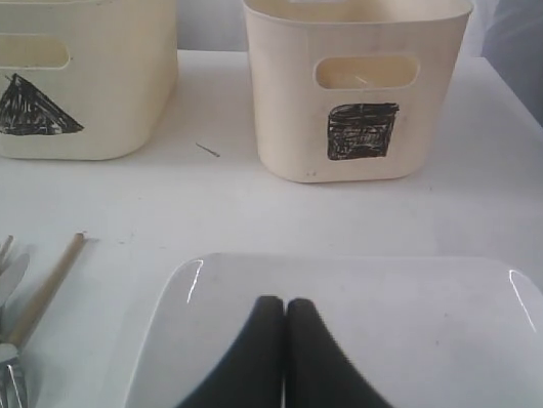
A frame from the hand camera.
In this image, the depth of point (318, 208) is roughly 43.7 cm.
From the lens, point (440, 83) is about 39.9 cm away.
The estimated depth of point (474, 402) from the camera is 28.7 cm.
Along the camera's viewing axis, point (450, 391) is 29.2 cm out.
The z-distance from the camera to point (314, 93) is 39.5 cm.
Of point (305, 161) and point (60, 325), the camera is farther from point (305, 161).
